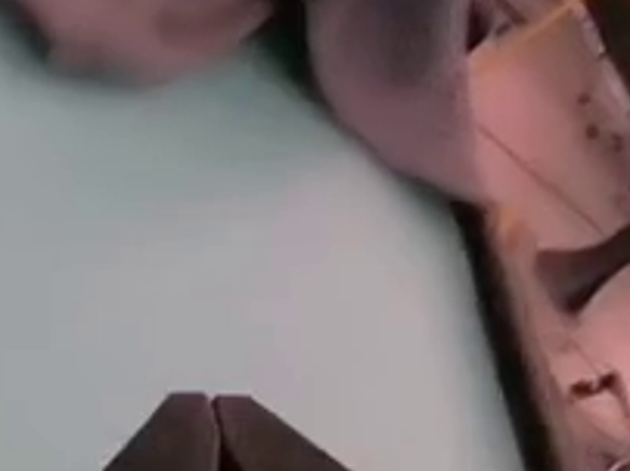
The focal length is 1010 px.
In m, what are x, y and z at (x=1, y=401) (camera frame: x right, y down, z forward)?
(-0.072, 0.038, 0.221)

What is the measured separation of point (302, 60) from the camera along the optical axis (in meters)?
0.511

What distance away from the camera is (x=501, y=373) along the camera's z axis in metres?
0.485

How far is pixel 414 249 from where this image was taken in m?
0.492

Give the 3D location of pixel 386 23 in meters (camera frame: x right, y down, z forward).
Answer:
(0.029, -0.093, 0.457)

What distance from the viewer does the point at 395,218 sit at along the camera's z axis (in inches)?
19.34

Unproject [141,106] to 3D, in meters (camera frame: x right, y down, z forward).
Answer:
(-0.062, -0.046, 0.353)

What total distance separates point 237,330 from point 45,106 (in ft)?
0.306

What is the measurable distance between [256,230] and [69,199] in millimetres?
98

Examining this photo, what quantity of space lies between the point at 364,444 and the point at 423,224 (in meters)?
0.190

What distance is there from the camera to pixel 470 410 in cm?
43.5

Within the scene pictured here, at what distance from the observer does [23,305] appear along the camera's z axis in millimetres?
246

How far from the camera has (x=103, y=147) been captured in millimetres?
320

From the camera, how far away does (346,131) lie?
503mm

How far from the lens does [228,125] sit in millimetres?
402

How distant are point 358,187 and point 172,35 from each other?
143 millimetres
